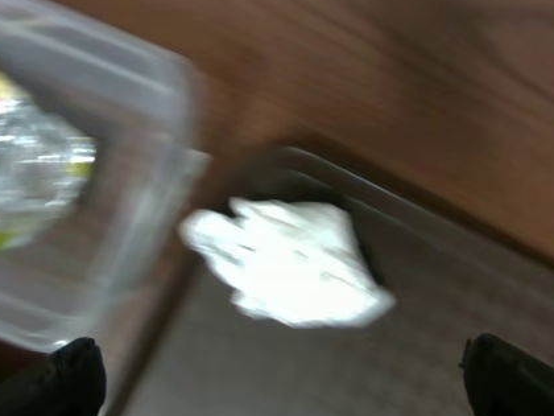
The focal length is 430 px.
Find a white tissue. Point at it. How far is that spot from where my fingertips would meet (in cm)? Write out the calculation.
Where the fingertips would meet: pixel (275, 359), depth ≈ 9.5 cm
White tissue: pixel (281, 251), depth ≈ 23.8 cm
Ahead = object depth - fingertip depth = 23.8 - 9.5 = 14.3 cm
Right of the fingertips ≈ 0.2 cm
Down from the fingertips ≈ -1.0 cm
Straight-line distance = sqrt(ahead^2 + right^2 + down^2) = sqrt(14.3^2 + 0.2^2 + (-1.0)^2) = 14.3 cm
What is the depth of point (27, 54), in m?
0.280
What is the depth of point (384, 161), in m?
0.285
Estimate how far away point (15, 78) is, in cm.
27.8
